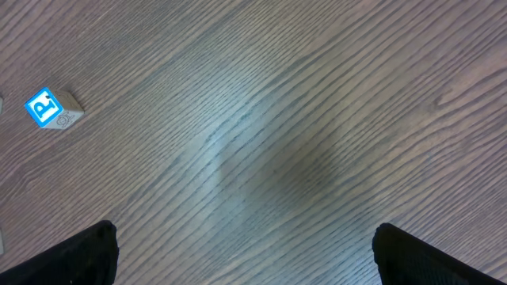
lateral gap to the blue-lettered cube	Left 19.4 cm
